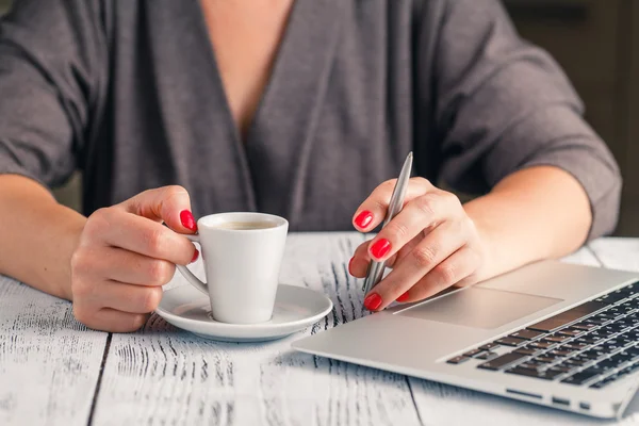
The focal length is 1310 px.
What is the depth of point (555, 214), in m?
1.057
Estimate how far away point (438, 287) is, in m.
0.887
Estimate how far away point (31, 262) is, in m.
0.948
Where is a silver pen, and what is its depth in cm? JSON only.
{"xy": [390, 214], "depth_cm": 86.2}
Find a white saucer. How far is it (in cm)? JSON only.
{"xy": [279, 325], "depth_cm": 80.7}
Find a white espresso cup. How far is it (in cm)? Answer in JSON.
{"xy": [240, 264], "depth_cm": 82.0}
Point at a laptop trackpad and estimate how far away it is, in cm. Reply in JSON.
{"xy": [478, 308], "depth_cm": 86.4}
